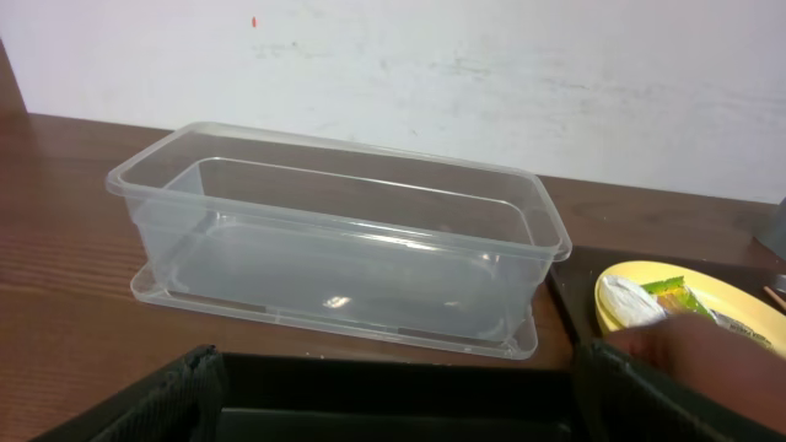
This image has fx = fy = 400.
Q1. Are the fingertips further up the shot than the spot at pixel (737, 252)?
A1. No.

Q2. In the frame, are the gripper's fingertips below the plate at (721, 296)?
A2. Yes.

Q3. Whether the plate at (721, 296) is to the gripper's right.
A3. Yes.

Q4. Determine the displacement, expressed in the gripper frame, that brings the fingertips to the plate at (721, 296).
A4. 31.2 centimeters to the right, then 15.9 centimeters down, then 23.9 centimeters forward.

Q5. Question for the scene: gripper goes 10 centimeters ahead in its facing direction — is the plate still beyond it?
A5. Yes.

